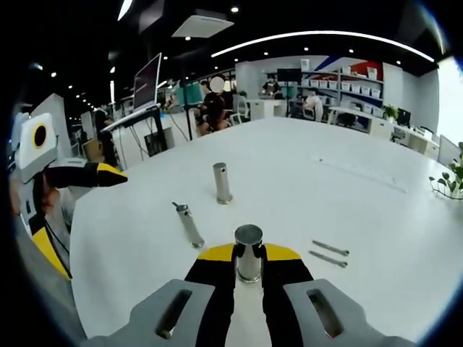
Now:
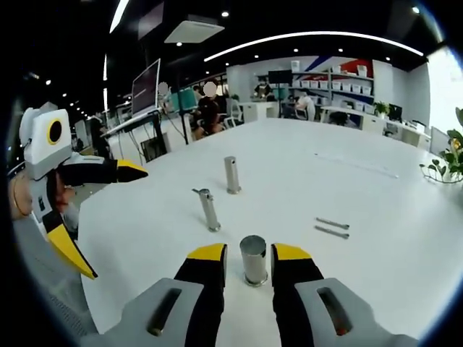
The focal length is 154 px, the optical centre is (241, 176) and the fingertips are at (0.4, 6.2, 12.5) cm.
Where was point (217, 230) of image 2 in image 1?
[200, 246]
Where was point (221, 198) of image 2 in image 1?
[210, 209]
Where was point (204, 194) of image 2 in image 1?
[182, 210]
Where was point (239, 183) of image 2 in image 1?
[230, 192]
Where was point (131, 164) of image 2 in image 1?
[111, 168]
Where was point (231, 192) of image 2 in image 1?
[222, 202]
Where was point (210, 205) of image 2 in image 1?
[190, 222]
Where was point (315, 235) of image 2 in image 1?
[310, 259]
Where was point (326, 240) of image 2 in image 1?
[322, 267]
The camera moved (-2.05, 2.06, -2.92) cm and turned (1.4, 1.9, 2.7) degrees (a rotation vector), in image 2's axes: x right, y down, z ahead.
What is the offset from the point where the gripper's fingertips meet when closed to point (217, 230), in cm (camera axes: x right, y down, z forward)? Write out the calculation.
Same point in image 1: (200, 246)
Lens distortion: too large to triangulate
Depth by eye ≈ 19.8 cm
Right of the camera ≈ -3.2 cm
Down from the camera ≈ 7.3 cm
From the fingertips = (right, down, depth) - fingertips = (-3.2, 7.3, 19.8) - (0.4, 6.2, 12.5) = (-3.6, 1.1, 7.3) cm
Is that point where the fingertips would close? no
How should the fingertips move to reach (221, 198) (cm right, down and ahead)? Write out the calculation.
Same point in image 1: (210, 209)
Lens distortion: small
With the camera's turn undone = (210, 209) rotated by (-1.4, -1.9, -2.7) degrees = (206, 215)
Parallax in y = 215 - 198 = 17 px
Pixels from centre = 215 - 176 = 39 px
Depth = (focal length * move down - pixels from centre * move ahead) / parallax = (154 * 2.06 - 39 * (-2.92)) / 17 = (317.24 - (-113.88)) / 17 = 431.12 / 17 = 25.4 cm
Right of the camera = (x - centre x) * depth / focal length = (221 - 241) * 25.4 / 154 = -3.3 cm
Down from the camera = (y - centre y) * depth / focal length = (198 - 176) * 25.4 / 154 = 3.6 cm
From the fingertips = (right, down, depth) - fingertips = (-3.3, 3.6, 25.4) - (0.4, 6.2, 12.5) = (-3.7, -2.6, 12.9) cm
Is that point where the fingertips would close? no
